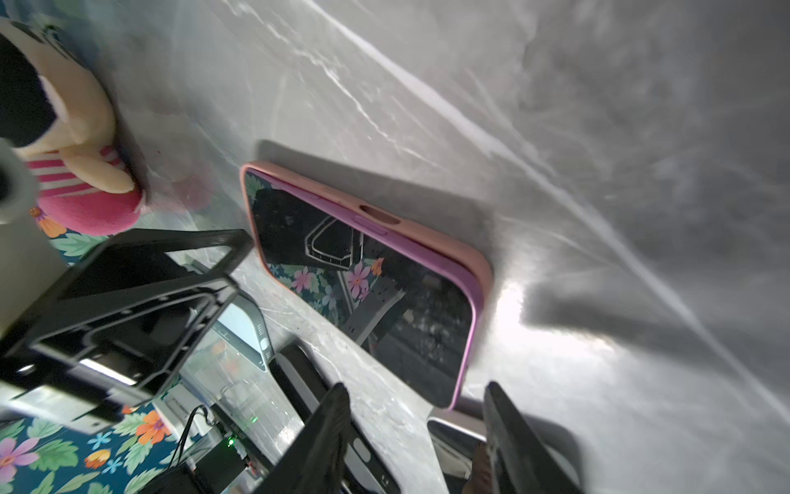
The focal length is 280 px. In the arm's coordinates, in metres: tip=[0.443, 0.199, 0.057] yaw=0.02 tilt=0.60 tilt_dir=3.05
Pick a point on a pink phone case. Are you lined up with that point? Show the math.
Pink phone case: at (377, 225)
Going straight down, the gripper lands at: (440, 352)
Offset right in the picture ≈ -0.033 m
Offset up in the picture ≈ 0.043 m
Picture right, in the arm's axes = (cos(yaw), sin(yaw)) = (cos(0.02), sin(0.02)) = (1.000, 0.020)
Picture up, in the arm's axes = (-sin(yaw), cos(yaw)) = (-0.020, 1.000)
Move = offset right * picture right + offset up * picture up = -0.033 * (1.000, 0.020) + 0.043 * (-0.020, 1.000) = (-0.034, 0.042) m
New position = tip + move = (0.443, 0.199) + (-0.034, 0.042) = (0.409, 0.241) m
Distance to move = sqrt((-0.034)^2 + 0.042^2) = 0.054 m
Lined up (within 0.02 m)? 0.054 >= 0.02, so no
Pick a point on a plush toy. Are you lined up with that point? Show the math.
Plush toy: at (105, 203)
Going straight down, the gripper lands at: (440, 352)
Offset right in the picture ≈ -0.365 m
Offset up in the picture ≈ 0.005 m
Picture right, in the arm's axes = (cos(yaw), sin(yaw)) = (cos(0.02), sin(0.02)) = (1.000, 0.020)
Picture up, in the arm's axes = (-sin(yaw), cos(yaw)) = (-0.020, 1.000)
Move = offset right * picture right + offset up * picture up = -0.365 * (1.000, 0.020) + 0.005 * (-0.020, 1.000) = (-0.365, -0.002) m
New position = tip + move = (0.443, 0.199) + (-0.365, -0.002) = (0.078, 0.197) m
Distance to move = sqrt((-0.365)^2 + (-0.002)^2) = 0.365 m
Lined up (within 0.02 m)? 0.365 >= 0.02, so no
